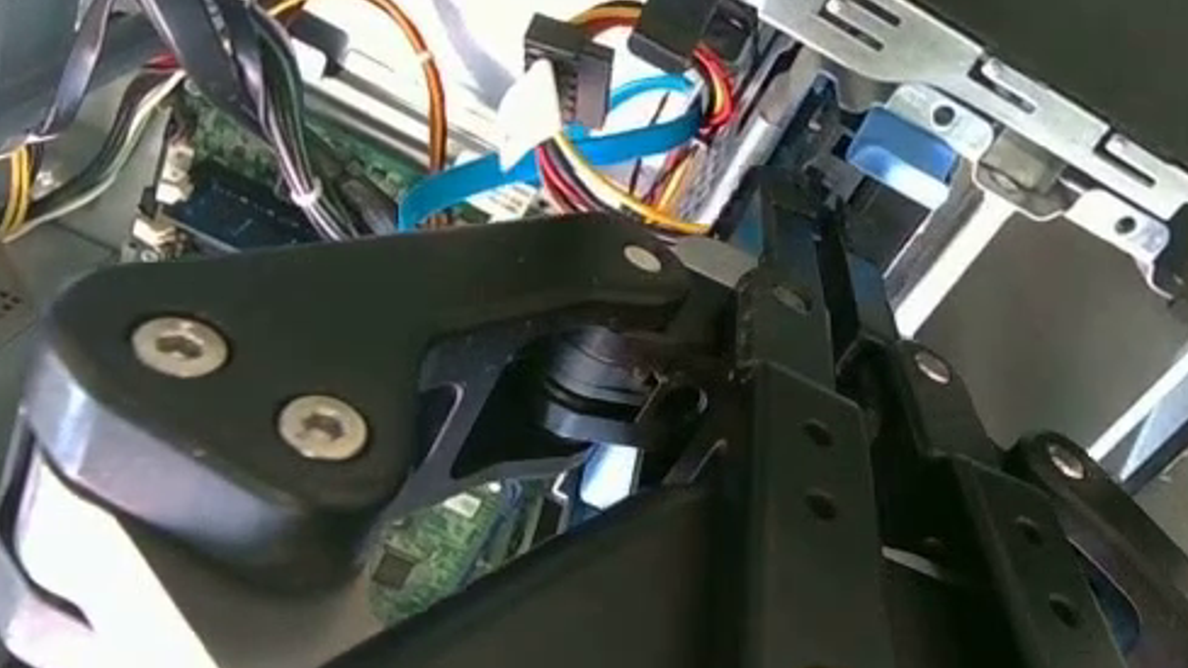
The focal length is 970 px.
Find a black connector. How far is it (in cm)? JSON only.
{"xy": [584, 64], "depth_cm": 16.7}
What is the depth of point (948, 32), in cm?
13.2
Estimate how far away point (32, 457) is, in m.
0.069
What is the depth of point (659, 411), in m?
0.110
